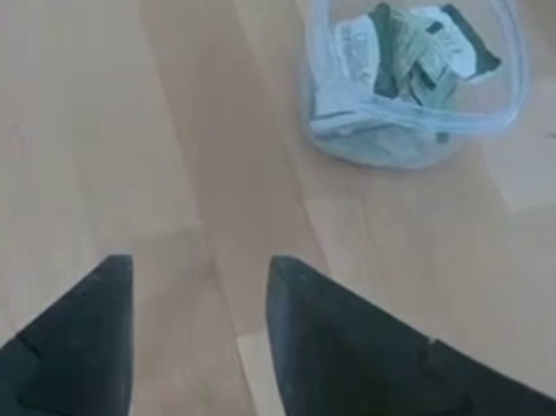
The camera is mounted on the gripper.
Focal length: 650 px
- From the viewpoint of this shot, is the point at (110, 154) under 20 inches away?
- yes
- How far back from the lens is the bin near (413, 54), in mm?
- 273 millimetres
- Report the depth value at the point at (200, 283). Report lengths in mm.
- 262 millimetres
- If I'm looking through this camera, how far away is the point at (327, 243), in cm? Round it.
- 29 centimetres
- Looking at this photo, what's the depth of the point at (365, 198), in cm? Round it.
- 30 centimetres
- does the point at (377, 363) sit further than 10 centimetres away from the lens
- no
